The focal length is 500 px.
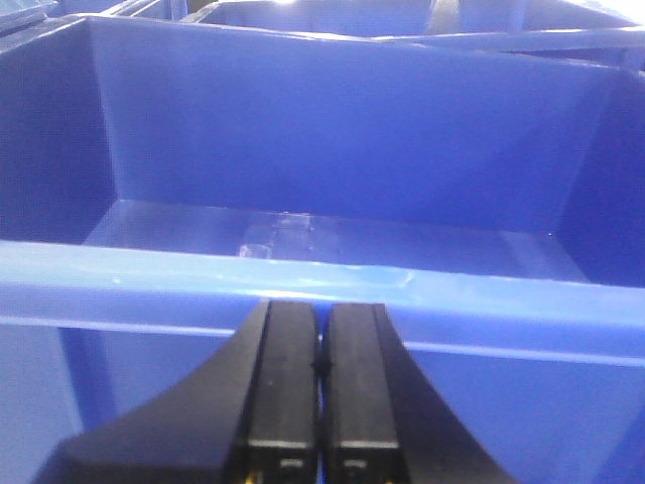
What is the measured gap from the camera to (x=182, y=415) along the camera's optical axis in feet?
0.231

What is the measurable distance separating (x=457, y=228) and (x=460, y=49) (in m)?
0.163

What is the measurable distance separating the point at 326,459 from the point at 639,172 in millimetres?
460

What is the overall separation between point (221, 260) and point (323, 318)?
30 millimetres

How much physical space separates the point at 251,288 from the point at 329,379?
0.031 metres

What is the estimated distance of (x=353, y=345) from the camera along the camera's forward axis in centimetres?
9.8

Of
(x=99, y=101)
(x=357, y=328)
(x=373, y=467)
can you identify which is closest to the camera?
(x=373, y=467)

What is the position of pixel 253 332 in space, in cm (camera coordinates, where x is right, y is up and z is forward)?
(-1.2, -2.3, 10.3)

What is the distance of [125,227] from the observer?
1.402ft

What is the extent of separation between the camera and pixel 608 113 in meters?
0.442

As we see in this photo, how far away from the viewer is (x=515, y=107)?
17.24 inches

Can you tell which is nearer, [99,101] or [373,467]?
[373,467]

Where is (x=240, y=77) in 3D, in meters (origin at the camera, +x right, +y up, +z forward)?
(-0.059, 0.119, 0.415)

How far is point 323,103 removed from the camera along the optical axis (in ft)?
1.382

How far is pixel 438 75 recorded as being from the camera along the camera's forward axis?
1.426ft

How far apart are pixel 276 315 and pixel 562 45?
507 mm

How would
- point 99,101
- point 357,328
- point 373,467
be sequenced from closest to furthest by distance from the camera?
point 373,467 → point 357,328 → point 99,101

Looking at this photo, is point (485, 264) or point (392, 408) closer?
point (392, 408)

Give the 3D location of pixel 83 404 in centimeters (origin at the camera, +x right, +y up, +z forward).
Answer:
(-7.6, -6.2, 16.7)

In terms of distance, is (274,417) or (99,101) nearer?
(274,417)

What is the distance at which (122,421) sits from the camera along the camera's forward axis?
0.067 m

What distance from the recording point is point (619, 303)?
0.121 m

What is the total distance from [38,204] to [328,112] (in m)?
0.230
